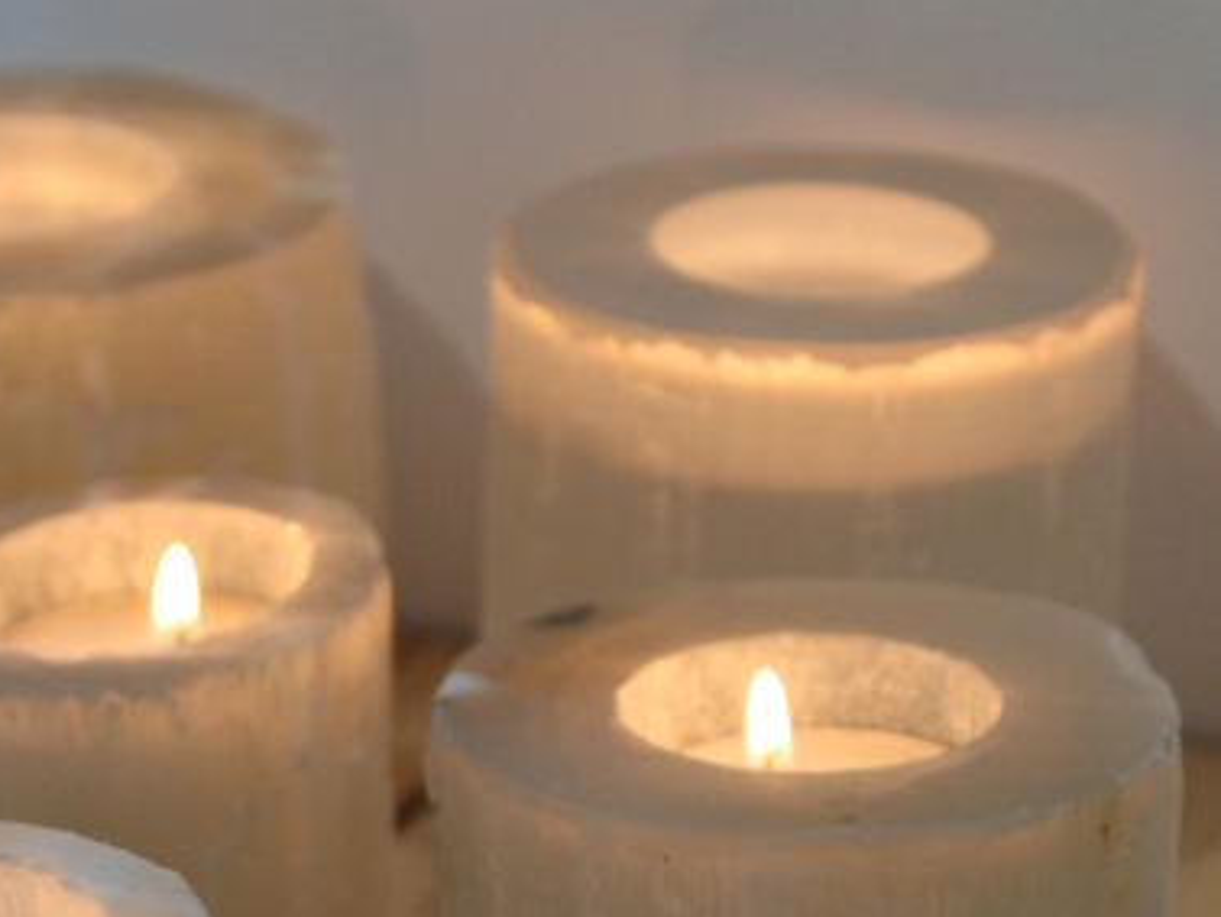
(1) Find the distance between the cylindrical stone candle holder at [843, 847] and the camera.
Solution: 468mm
